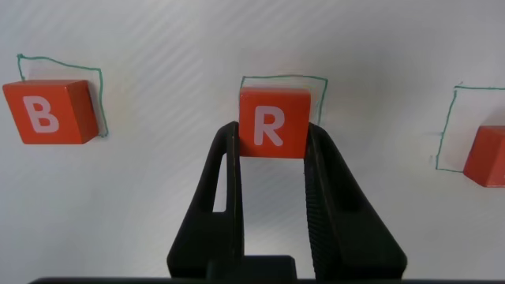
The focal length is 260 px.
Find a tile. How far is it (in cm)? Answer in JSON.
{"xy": [488, 156], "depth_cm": 12.8}
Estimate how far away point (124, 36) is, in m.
0.118
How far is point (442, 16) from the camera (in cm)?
11.3
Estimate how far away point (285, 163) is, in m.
0.141
